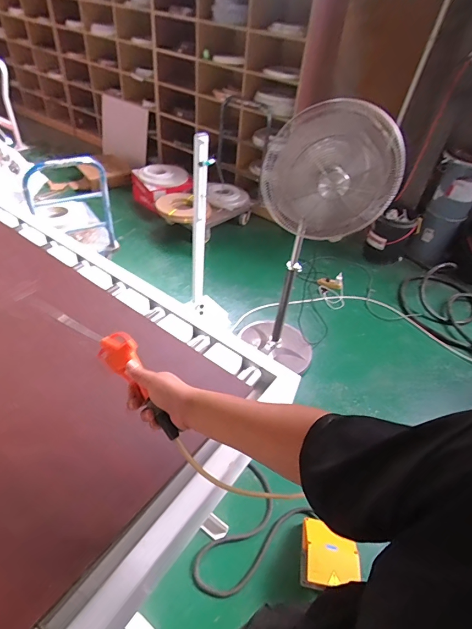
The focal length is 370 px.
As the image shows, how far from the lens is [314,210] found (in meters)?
1.41

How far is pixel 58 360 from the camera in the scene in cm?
81.2

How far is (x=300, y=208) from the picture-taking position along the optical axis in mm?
1426

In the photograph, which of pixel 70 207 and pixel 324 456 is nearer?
pixel 324 456

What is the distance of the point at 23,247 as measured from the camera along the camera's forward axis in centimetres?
110.8

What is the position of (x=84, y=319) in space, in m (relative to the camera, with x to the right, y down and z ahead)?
(-0.386, 0.013, 0.945)

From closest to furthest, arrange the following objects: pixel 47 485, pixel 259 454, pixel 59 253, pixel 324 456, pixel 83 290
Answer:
pixel 324 456, pixel 259 454, pixel 47 485, pixel 83 290, pixel 59 253

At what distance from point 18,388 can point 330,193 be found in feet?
3.68

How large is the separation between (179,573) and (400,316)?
6.549 ft

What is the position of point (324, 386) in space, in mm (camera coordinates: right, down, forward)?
(453, 368, 1892)

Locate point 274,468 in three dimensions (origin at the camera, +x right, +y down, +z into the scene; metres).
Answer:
(0.052, 0.208, 0.499)

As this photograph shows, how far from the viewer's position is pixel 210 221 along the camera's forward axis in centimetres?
272.8

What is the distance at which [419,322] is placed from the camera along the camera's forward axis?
2.47m

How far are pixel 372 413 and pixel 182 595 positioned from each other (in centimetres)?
114.5

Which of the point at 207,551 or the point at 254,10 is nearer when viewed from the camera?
the point at 207,551

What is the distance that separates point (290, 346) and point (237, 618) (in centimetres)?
122.9

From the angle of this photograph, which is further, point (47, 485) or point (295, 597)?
point (295, 597)

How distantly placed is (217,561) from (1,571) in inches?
36.08

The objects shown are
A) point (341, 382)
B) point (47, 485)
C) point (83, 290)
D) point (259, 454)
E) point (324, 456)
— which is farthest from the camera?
point (341, 382)

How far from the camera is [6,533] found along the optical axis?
22.79 inches

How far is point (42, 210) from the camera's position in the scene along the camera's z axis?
245.0cm

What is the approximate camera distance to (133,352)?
0.62m

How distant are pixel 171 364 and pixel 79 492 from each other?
0.33 m
